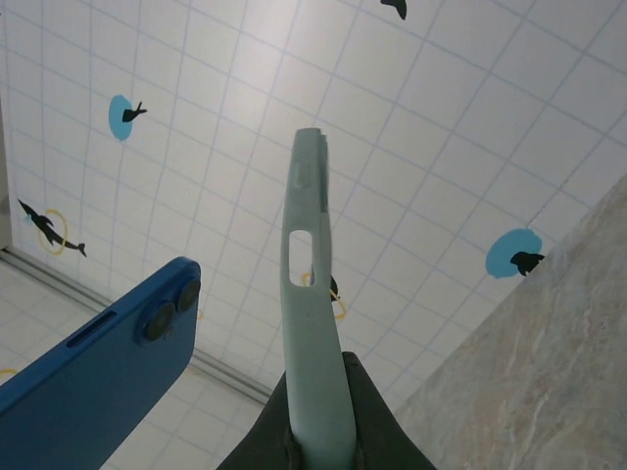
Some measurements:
The light blue phone case seen at [313, 323] or the point at [487, 282]: which one is farther away from the camera? the point at [487, 282]
Does the point at [604, 362] sit beyond the 50 cm mark from the camera? (Y/N) N
Depth-wise, the point at [329, 421] or the point at [607, 156]: which comes first? the point at [329, 421]
Calculate the distance from the point at [416, 46] to the point at [471, 215]. 23.7 cm
Tell me how far it is between the point at [604, 362] and the light blue phone case seen at [313, 323]. 37.0 cm
Roughly how far is the point at [329, 421] from the point at [508, 346] in the actual scene? 50.3 cm
